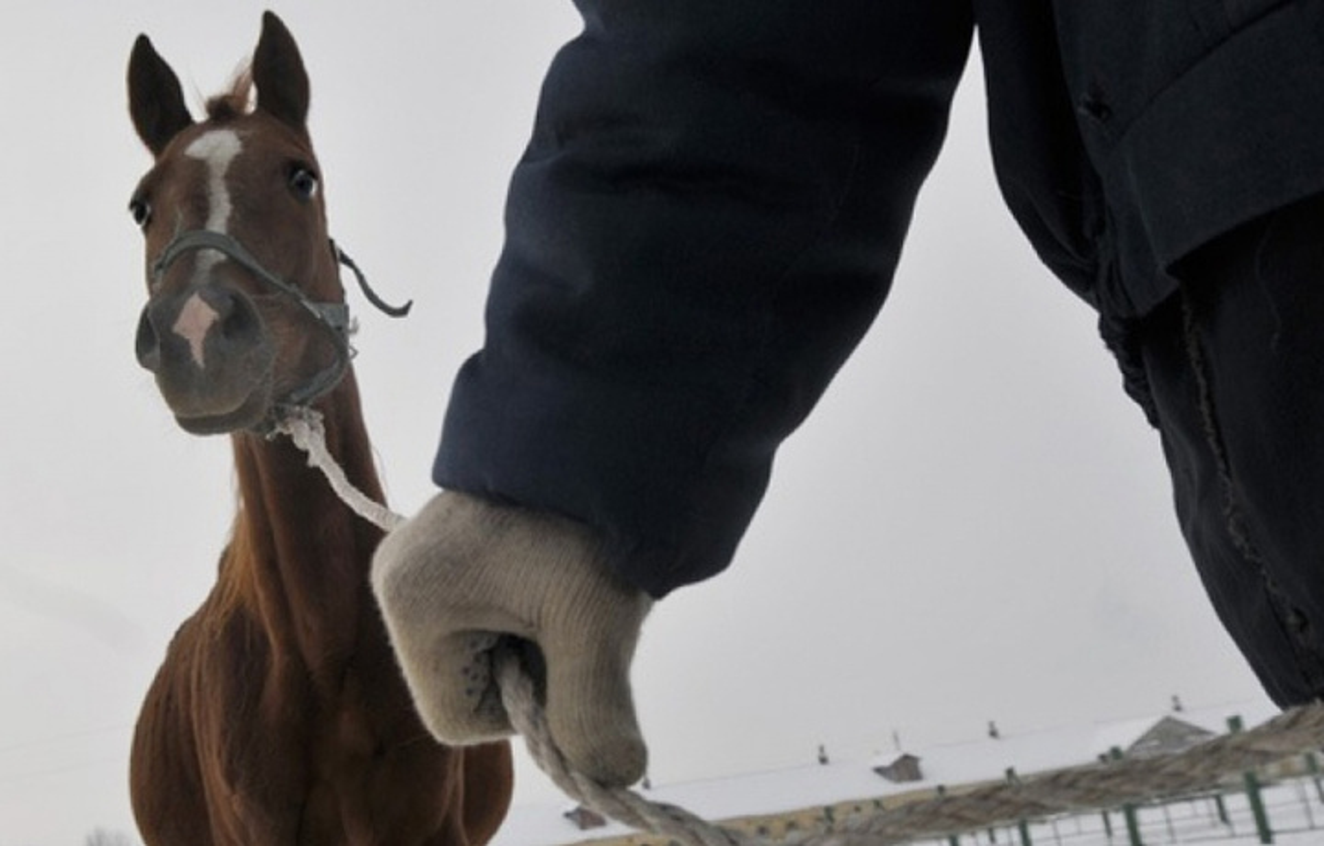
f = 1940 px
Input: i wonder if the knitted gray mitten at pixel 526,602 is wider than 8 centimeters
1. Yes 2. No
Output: 1
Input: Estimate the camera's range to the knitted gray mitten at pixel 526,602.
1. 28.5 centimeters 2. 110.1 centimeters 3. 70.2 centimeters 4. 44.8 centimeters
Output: 3
